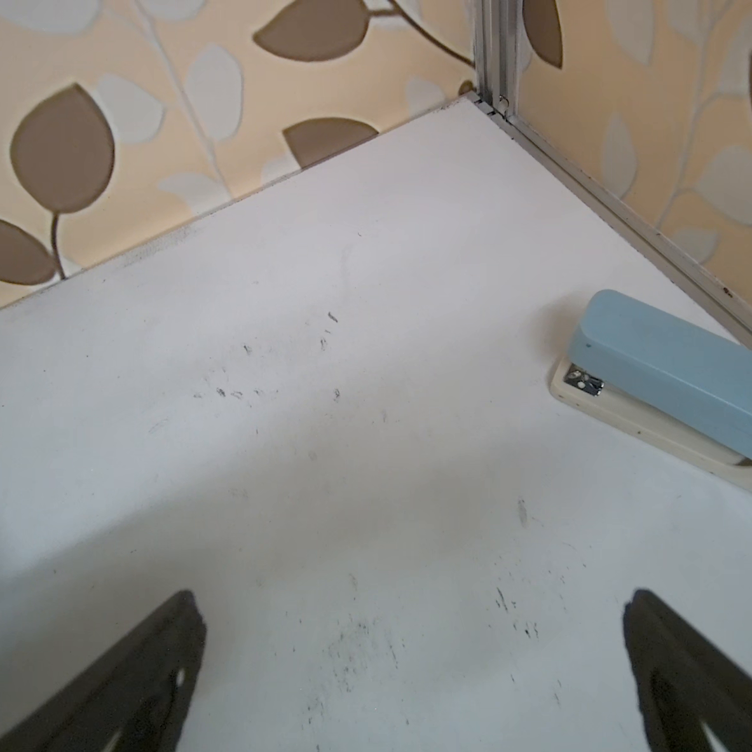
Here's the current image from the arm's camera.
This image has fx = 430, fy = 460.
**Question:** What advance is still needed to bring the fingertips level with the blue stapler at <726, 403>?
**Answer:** 0.11 m

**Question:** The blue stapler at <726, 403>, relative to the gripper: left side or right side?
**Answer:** Right

